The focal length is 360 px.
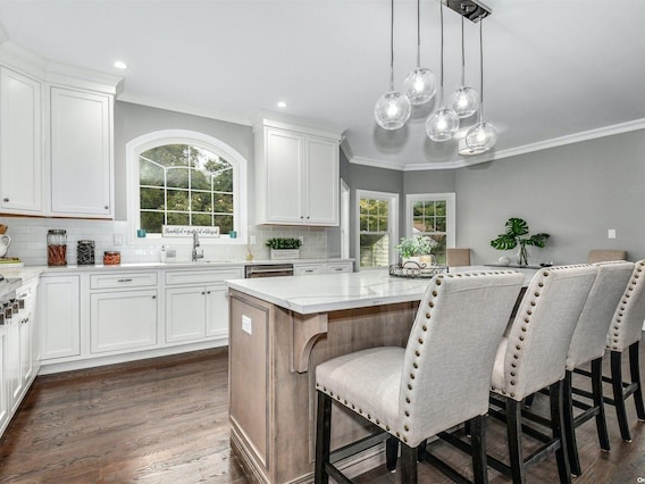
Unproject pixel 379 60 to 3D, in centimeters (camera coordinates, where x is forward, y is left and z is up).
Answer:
(302, -48, 153)

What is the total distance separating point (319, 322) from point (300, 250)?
349cm

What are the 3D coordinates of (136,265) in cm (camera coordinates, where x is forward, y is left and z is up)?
(329, 174, -22)

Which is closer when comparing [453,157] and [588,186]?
[588,186]

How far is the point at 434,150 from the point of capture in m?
5.79

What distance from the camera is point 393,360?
1.44 metres

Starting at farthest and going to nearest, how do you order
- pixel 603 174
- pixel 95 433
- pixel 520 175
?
pixel 520 175 > pixel 603 174 > pixel 95 433

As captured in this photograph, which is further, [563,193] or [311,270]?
[563,193]

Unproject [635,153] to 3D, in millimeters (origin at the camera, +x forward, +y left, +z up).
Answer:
(4580, -3949, 1111)

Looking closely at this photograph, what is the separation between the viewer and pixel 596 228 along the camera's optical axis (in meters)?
4.92

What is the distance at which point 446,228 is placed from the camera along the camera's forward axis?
678cm

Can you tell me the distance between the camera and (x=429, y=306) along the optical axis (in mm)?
1070

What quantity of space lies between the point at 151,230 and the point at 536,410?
12.6 feet

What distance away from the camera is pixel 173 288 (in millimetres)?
3380

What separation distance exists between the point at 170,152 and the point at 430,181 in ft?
15.3

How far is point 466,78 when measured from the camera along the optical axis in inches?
132

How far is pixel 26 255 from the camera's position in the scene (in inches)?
125

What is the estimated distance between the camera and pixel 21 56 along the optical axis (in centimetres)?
279

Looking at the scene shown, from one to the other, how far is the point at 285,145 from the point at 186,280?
1.98 meters

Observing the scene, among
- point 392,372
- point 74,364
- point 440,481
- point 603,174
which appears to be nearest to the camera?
point 392,372

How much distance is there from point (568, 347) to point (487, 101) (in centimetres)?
308

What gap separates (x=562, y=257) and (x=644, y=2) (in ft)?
12.1

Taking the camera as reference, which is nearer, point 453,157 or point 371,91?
point 371,91
